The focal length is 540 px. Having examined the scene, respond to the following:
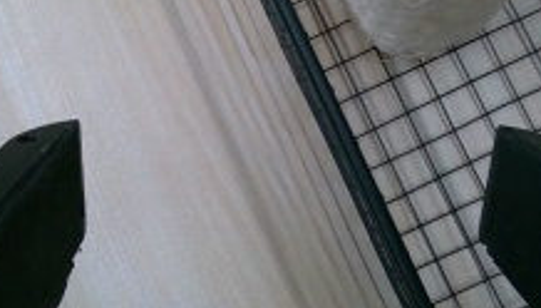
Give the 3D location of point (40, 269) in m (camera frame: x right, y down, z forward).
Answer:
(-0.034, 0.017, 0.078)

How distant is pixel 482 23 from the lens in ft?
0.55

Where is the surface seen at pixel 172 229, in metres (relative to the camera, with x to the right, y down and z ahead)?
(-0.037, 0.028, 0.202)

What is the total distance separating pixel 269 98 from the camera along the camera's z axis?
0.20 meters

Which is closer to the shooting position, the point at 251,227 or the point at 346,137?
the point at 346,137

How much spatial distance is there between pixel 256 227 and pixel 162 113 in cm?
5.5

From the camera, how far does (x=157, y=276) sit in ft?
0.66

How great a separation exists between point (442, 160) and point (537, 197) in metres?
0.11

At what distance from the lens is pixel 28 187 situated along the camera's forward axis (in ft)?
0.24

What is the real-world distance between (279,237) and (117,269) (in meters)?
0.06

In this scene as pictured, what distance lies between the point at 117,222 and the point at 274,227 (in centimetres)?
5.9

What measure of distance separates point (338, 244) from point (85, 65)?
0.12 meters

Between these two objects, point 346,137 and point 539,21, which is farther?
point 539,21

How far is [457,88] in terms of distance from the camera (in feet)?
0.65

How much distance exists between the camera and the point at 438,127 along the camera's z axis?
200 millimetres

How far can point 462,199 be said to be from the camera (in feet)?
0.65

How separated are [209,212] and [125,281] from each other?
1.63 inches

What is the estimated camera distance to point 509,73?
199 millimetres

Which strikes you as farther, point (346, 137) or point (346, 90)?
point (346, 90)

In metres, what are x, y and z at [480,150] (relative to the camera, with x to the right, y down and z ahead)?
(0.075, -0.002, 0.199)

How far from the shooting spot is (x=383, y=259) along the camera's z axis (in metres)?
0.18
